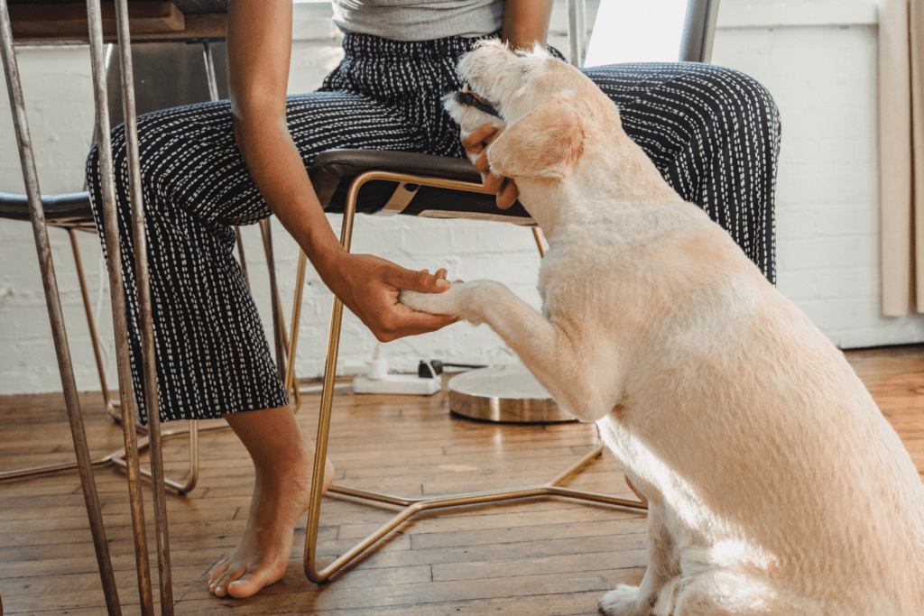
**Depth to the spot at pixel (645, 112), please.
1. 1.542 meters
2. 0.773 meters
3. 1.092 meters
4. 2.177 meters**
3. 1.092 meters

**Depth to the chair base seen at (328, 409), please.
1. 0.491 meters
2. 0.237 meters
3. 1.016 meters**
3. 1.016 meters

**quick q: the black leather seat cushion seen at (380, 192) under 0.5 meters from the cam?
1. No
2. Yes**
1. No

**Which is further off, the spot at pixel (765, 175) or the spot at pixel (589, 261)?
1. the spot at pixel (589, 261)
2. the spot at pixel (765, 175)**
2. the spot at pixel (765, 175)

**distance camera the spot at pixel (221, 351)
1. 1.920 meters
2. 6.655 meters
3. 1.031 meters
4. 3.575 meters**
3. 1.031 meters

